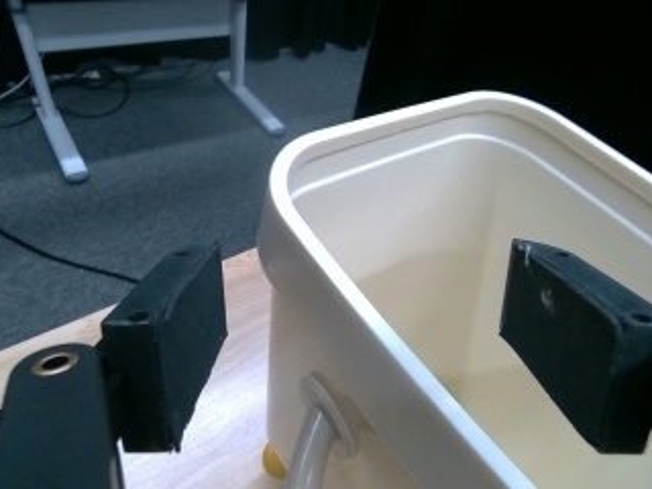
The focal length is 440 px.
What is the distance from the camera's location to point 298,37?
7.427ft

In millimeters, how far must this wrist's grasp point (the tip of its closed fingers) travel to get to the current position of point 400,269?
159

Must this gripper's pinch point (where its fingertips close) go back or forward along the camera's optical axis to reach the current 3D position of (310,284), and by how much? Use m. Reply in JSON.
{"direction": "forward", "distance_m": 0.024}

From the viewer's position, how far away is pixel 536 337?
0.091m

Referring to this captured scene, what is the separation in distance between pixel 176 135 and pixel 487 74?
1107mm

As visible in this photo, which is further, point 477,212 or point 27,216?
point 27,216

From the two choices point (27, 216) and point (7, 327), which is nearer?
point (7, 327)

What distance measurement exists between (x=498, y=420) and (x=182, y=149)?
5.016ft

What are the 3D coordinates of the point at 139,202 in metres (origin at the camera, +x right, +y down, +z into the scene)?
(-0.589, -0.132, 1.389)

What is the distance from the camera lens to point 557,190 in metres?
0.237

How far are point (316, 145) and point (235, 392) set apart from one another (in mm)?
300

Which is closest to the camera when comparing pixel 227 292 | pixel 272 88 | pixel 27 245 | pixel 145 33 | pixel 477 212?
pixel 477 212

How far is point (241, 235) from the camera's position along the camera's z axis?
4.513ft

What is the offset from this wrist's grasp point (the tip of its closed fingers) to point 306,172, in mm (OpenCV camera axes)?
(-16, -37, 65)

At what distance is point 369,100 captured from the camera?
61.89 inches

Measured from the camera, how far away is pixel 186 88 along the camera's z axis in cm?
189.1

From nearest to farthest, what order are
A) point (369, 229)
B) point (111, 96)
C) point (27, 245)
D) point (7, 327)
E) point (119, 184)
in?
point (369, 229)
point (7, 327)
point (27, 245)
point (119, 184)
point (111, 96)

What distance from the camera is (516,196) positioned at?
25.4cm

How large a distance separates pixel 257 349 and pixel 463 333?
0.698 feet

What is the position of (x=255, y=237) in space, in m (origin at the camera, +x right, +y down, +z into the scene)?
(-0.220, -0.022, 1.382)

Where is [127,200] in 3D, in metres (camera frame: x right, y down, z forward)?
(-0.628, -0.139, 1.389)

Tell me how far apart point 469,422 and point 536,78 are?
1.284 metres

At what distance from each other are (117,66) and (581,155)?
6.812 feet

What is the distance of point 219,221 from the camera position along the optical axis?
4.589 feet

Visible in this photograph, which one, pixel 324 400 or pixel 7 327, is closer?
pixel 324 400

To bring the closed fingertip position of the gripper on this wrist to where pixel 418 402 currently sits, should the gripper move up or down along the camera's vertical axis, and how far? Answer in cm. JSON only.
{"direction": "down", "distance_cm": 3.2}

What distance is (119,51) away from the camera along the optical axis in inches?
73.44
